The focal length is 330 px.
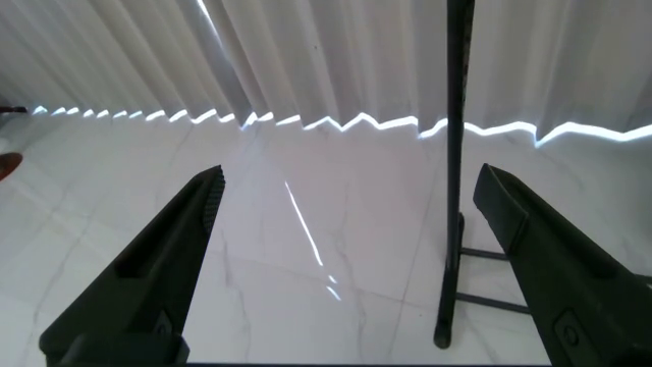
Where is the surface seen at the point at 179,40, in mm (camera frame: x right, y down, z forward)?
(-636, -643, 1458)

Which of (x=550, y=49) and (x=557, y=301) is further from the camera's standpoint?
(x=550, y=49)

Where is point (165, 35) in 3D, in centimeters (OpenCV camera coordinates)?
(-71.4, -67.9, 148.6)

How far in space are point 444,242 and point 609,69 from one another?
0.743 metres

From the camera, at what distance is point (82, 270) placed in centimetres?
124.1

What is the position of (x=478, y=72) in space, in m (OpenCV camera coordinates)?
(0.551, -0.400, 1.172)

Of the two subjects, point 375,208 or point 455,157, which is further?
point 375,208

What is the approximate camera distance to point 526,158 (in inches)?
44.42

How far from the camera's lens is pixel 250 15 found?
1.262 m

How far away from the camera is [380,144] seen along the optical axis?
1.323 m

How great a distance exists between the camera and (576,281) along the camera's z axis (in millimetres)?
133

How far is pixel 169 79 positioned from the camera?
166.5 centimetres

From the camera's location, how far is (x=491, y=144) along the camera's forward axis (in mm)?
1208

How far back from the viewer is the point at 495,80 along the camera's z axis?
1166 mm

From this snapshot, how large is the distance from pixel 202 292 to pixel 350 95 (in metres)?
0.949

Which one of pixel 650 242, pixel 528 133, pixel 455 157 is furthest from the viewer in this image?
pixel 528 133

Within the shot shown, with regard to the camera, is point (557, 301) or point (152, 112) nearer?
point (557, 301)

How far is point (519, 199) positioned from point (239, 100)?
5.178 ft

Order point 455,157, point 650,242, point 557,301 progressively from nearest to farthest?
1. point 557,301
2. point 455,157
3. point 650,242

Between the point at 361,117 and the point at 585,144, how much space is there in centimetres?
81.5

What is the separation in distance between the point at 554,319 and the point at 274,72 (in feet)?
4.708

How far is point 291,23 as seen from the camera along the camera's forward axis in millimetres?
1241
